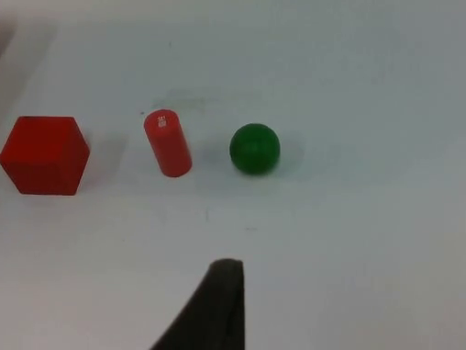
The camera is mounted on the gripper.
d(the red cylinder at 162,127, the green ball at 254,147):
0.076 m.
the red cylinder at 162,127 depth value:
0.448 m.
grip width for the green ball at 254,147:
0.042 m.
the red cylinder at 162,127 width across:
0.027 m.
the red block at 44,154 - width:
0.072 m.
